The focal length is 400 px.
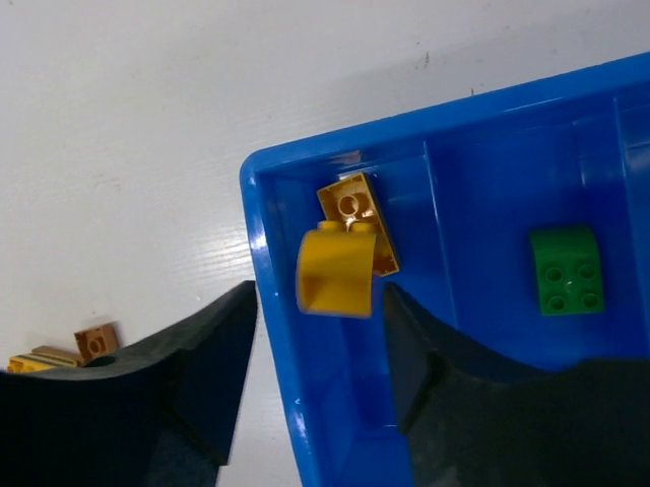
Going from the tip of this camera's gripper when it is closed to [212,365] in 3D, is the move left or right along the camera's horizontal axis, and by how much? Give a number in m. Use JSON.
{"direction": "left", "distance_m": 0.024}

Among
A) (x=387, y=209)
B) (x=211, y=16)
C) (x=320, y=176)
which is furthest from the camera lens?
(x=211, y=16)

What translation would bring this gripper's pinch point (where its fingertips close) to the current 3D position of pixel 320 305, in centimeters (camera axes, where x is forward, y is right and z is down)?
(3.7, 0.0, 1.1)

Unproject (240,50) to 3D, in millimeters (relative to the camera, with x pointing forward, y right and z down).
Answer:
(281, -67, -135)

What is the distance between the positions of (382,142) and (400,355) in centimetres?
10.5

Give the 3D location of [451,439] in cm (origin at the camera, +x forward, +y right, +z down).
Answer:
(6.2, 1.9, 3.1)

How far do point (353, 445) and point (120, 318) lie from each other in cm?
21.8

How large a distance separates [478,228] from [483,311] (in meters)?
0.053

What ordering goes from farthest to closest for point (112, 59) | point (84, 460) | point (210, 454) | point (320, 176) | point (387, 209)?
point (112, 59), point (387, 209), point (320, 176), point (210, 454), point (84, 460)

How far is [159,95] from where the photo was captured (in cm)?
30.2

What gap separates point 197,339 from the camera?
9.0cm

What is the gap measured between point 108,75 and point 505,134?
0.298 meters

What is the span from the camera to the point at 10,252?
0.359 meters

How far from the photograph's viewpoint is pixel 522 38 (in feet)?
0.764

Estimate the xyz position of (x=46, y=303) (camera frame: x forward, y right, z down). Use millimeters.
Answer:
(354, -258, 57)

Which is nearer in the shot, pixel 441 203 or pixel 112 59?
pixel 441 203

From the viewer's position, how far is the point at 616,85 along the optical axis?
0.501 feet

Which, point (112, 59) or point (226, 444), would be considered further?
point (112, 59)

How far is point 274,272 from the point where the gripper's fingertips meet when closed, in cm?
5.7

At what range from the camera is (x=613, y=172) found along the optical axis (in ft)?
0.612

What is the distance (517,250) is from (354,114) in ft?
0.441

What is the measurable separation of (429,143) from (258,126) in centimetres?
13.3

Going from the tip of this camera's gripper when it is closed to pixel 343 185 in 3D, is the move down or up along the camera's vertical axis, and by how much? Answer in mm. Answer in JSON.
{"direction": "up", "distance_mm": 53}

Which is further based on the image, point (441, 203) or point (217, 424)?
point (441, 203)

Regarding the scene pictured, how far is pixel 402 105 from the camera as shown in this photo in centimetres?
25.5

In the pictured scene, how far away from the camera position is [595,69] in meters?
0.153

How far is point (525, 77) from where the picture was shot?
0.235 meters
